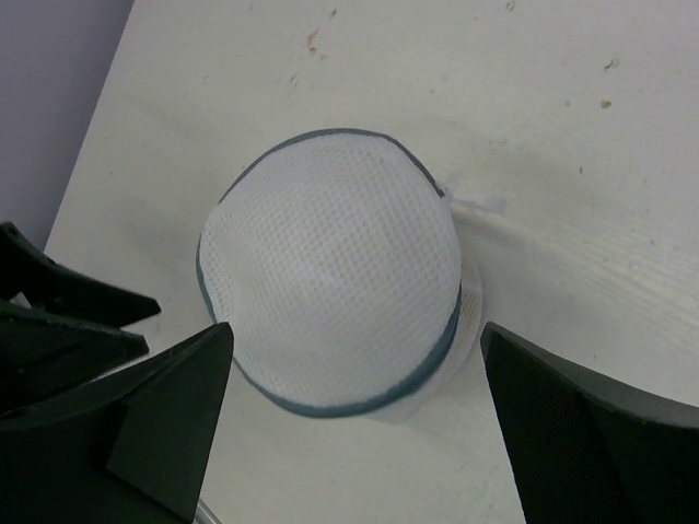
(1) Is the camera closer to the bag near (333,267) than to the spot at (620,395)?
Solution: No
(2) What distance is the spot at (602,118) from the camera at?
Solution: 0.295 meters
(3) I'd like to know the distance between the bag near (333,267) and the spot at (569,186).
Solution: 0.192 meters
